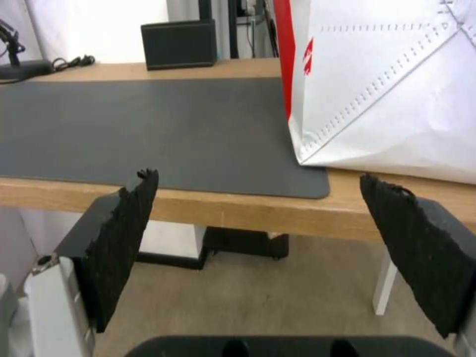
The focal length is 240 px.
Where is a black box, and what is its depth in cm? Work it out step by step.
Position in the image: (184, 43)
Edge pixels: (144, 47), (216, 42)
Size in pixels = sqrt((216 - 144)**2 + (47 - 42)**2) = 72 px
Physical size ~ 21.0 cm
Distance from the camera = focal length * physical size / size in pixels = 240 * 21.0 / 72 = 70.0 cm
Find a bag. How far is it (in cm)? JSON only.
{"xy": [379, 73], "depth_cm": 19.1}
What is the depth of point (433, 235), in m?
0.081
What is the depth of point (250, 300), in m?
1.185
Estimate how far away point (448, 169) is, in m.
0.197
